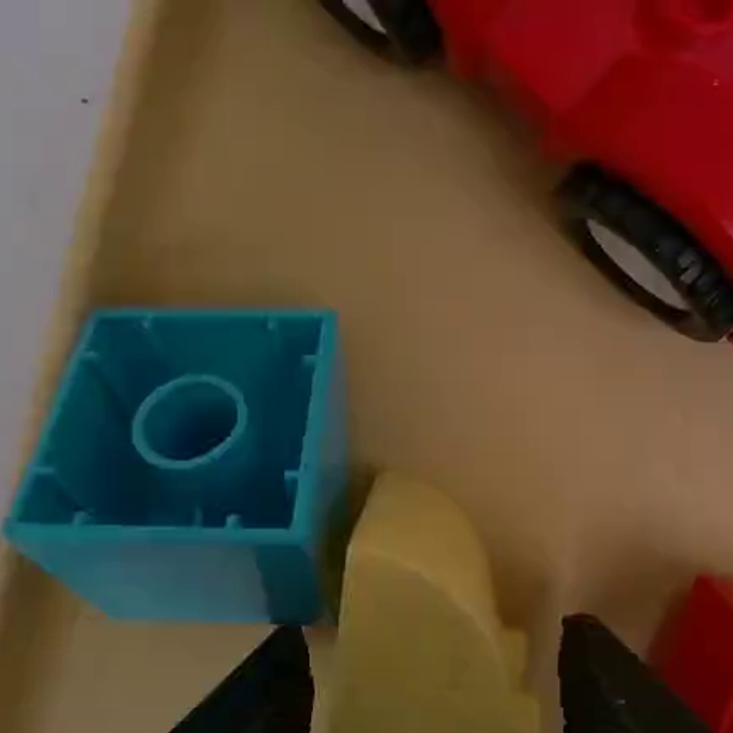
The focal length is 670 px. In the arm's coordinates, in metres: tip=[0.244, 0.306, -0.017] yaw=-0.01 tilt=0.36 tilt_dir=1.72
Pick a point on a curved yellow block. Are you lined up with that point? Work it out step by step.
Curved yellow block: pixel (405, 687)
Going straight down, the gripper lands at: (438, 655)
Offset right in the image: about -0.003 m
Offset up in the image: about 0.006 m (measured parallel to the ground, though from here the point appears below the landing spot)
Image right, in the arm's axes = (cos(yaw), sin(yaw)) = (cos(-0.01), sin(-0.01)) = (1.000, -0.010)
Image up, in the arm's axes = (-sin(yaw), cos(yaw)) = (0.010, 1.000)
Move = offset right * image right + offset up * image up = -0.003 * (1.000, -0.010) + 0.006 * (0.010, 1.000) = (-0.003, 0.006) m
Target = tip + move = (0.244, 0.306) + (-0.003, 0.006) = (0.241, 0.312) m
Distance to move = sqrt((-0.003)^2 + 0.006^2) = 0.007 m
Lined up (within 0.02 m)? 0.007 < 0.02, so yes
